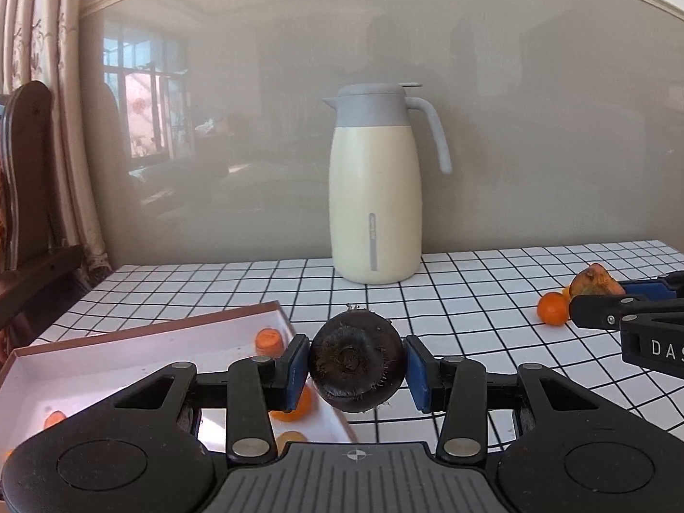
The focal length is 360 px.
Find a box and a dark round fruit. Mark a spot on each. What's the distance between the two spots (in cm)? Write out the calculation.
Box: at (69, 375), depth: about 29.0 cm
Dark round fruit: at (358, 351), depth: about 13.3 cm
Difference in the image plane: about 33.6 cm
Depth difference = 29.0 - 13.3 = 15.7 cm
Straight-line distance = sqrt(difference in the image plane^2 + depth difference^2) = sqrt(33.6^2 + 15.7^2) = 37.1 cm
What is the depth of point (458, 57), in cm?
51.4
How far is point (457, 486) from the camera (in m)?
0.050
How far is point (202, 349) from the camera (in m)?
0.353
